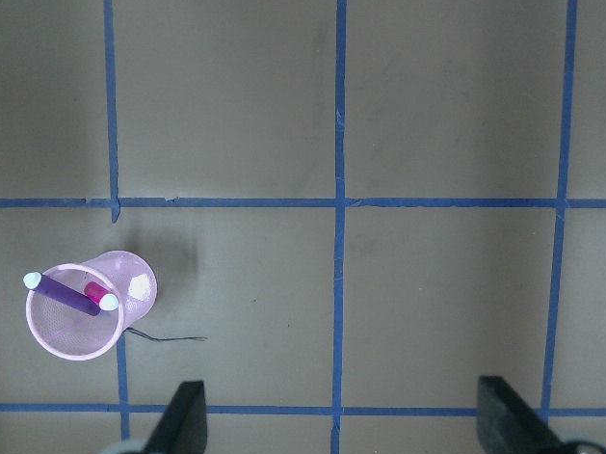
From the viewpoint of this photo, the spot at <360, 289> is 493 mm away.
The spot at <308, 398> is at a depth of 510 mm.
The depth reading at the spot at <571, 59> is 456 mm.
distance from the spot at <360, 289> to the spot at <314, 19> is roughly 291 mm
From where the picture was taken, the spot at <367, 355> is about 502 mm away.
